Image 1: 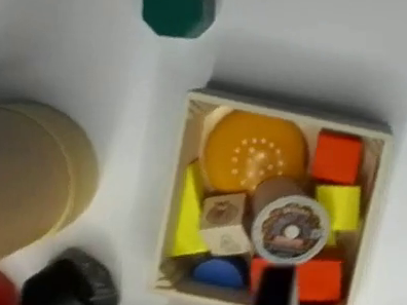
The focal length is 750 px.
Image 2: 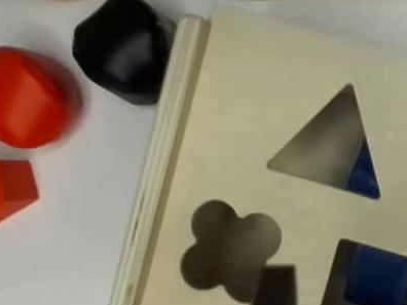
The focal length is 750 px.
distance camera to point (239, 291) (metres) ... 0.315
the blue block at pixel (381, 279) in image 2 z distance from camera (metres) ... 0.302
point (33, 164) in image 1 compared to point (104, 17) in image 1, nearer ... point (33, 164) in image 1
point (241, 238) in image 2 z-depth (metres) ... 0.314
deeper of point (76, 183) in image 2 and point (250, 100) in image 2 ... point (76, 183) in image 2
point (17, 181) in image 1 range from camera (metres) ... 0.449
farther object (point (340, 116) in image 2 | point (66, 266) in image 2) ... point (66, 266) in image 2
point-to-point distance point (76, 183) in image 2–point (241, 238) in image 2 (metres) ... 0.183
